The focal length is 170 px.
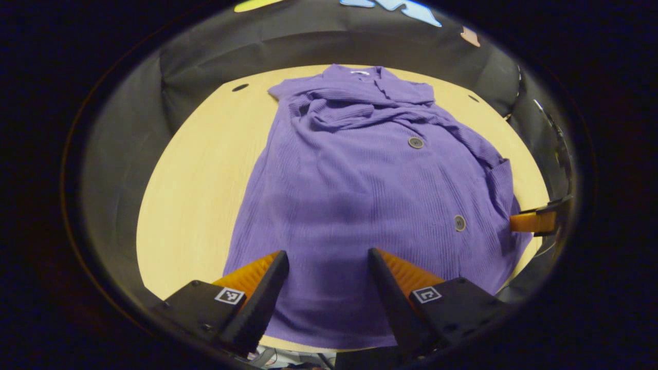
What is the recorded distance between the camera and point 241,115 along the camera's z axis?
27.9cm

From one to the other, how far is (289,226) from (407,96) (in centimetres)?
31.6

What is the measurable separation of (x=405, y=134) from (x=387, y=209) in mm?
136

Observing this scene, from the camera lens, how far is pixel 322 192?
16.8 cm

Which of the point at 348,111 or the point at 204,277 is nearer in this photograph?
the point at 204,277

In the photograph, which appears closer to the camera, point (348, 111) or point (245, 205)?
point (245, 205)

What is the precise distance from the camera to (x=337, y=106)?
23.0cm

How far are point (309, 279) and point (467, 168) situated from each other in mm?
262

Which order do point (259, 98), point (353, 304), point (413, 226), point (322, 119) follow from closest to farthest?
point (353, 304)
point (413, 226)
point (322, 119)
point (259, 98)

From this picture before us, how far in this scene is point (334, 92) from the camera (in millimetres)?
220

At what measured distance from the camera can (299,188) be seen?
0.171 m

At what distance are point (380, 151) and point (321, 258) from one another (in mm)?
154

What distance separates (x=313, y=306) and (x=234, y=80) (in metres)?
0.798

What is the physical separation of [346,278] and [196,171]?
0.278m

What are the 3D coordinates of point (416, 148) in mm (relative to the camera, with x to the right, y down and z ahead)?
(119, -64, 195)

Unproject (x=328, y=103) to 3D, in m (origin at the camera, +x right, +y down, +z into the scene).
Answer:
(0.000, -0.156, 0.230)

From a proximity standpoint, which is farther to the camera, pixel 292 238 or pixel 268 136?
pixel 268 136

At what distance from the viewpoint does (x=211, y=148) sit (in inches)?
9.16

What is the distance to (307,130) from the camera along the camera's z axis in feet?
0.695

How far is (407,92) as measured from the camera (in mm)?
242

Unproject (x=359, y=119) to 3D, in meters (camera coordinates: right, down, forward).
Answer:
(0.044, -0.116, 0.217)

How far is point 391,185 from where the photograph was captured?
166 mm

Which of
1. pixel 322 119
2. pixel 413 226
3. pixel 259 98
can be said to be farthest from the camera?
pixel 259 98
